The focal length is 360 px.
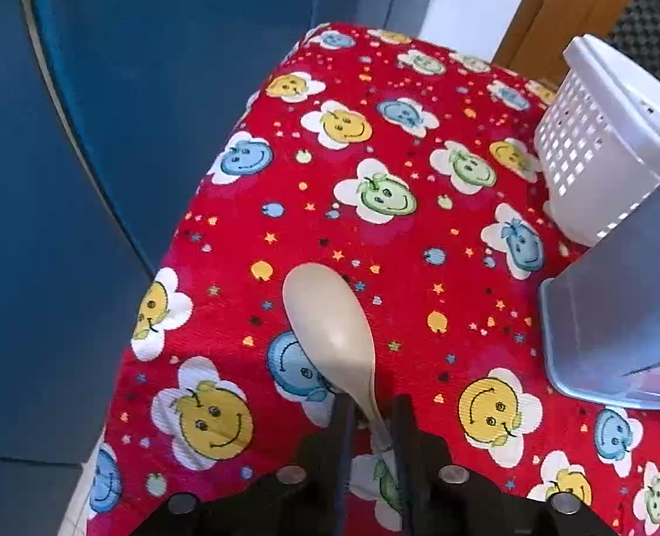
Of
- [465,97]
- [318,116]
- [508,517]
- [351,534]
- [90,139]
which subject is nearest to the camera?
[508,517]

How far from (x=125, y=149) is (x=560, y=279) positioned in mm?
465

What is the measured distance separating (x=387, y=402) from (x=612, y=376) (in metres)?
0.092

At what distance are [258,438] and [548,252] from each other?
0.543ft

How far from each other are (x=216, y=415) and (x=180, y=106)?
0.451 meters

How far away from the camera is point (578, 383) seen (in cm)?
12.2

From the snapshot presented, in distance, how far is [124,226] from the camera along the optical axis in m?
0.455

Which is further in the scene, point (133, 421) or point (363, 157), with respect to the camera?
point (363, 157)

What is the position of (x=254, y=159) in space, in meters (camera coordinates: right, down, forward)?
(-0.039, -0.055, 0.174)

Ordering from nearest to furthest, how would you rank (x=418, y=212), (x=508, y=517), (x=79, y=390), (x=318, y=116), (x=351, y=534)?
1. (x=508, y=517)
2. (x=351, y=534)
3. (x=418, y=212)
4. (x=318, y=116)
5. (x=79, y=390)

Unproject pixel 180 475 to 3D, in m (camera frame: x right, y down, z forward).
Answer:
(-0.056, 0.071, 0.105)

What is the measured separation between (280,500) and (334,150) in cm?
16.3

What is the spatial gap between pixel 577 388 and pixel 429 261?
0.292 ft

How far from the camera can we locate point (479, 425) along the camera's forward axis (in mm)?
121

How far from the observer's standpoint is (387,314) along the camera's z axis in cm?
14.0

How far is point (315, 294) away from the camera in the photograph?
0.139 m

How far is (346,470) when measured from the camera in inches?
3.24

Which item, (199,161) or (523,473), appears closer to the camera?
(523,473)

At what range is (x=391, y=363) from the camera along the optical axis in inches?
5.14

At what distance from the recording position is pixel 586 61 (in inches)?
5.24

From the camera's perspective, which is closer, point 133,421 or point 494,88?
point 133,421

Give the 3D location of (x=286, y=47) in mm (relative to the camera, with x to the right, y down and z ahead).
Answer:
(-90, -401, 562)

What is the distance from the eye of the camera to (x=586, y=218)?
0.160 m
